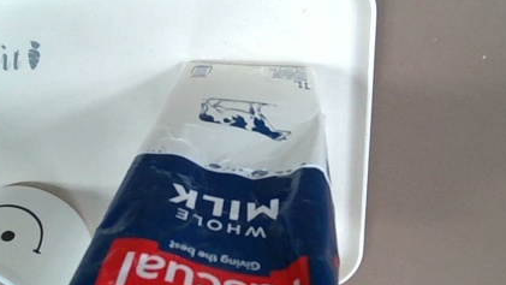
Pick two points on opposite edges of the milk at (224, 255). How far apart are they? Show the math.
True size ~ 7.1 cm
Opposite edges: (84, 255), (338, 255)
Size in the image = 338 - 84 = 254 px
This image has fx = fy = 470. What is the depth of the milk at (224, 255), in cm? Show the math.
Distance from the camera = focal length * true size / size in the image = 470 * 7.1 / 254 = 13.1 cm
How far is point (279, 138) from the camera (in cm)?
18.6
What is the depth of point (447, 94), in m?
0.270
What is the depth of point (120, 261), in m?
0.122
